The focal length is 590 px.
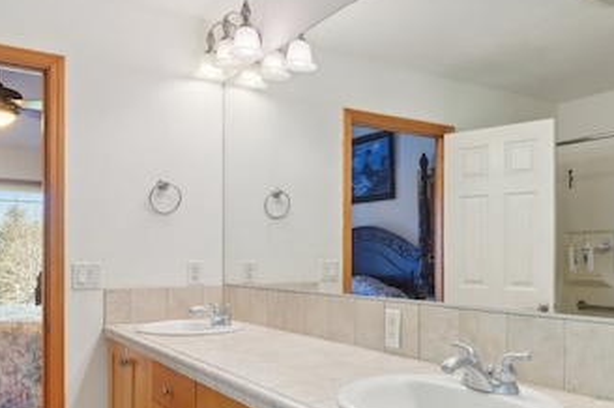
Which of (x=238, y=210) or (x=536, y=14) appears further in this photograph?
(x=238, y=210)

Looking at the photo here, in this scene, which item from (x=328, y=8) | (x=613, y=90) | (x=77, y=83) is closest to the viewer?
(x=613, y=90)

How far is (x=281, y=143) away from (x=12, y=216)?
5256mm

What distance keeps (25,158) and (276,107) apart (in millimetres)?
4741

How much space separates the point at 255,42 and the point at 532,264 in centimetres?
158

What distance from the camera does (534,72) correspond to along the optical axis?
1.49m

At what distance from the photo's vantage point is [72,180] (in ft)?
8.57

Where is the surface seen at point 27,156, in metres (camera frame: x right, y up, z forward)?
(-2.82, 0.46, 6.50)

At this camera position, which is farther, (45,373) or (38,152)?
(38,152)

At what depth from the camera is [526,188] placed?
1478 millimetres

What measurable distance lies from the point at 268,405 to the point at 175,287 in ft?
5.27

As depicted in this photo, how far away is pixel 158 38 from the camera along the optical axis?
2847 mm

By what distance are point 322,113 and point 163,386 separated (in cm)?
116

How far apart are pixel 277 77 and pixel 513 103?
1272mm

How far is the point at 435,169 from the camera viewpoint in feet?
5.89

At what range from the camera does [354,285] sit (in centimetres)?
205

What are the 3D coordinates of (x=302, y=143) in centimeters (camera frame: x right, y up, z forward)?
(-1, 24, 246)

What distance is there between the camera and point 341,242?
2157mm

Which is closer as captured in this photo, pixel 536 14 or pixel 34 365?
pixel 536 14

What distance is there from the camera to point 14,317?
406cm

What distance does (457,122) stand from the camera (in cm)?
173

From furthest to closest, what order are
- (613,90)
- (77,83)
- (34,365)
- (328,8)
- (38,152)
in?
1. (38,152)
2. (34,365)
3. (77,83)
4. (328,8)
5. (613,90)

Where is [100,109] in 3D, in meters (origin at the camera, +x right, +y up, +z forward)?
(-0.87, 0.39, 2.70)
